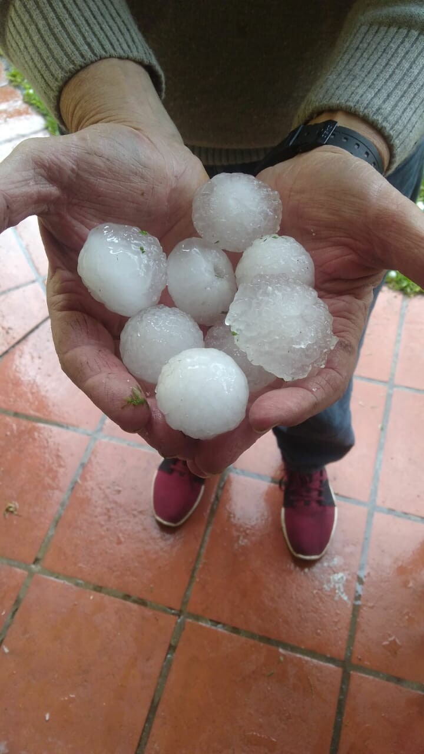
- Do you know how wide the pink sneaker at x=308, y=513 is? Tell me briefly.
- The estimated width of the pink sneaker at x=308, y=513 is 0.103 metres.
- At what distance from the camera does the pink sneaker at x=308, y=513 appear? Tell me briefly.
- The distance from the camera to the pink sneaker at x=308, y=513 is 1.456 metres.
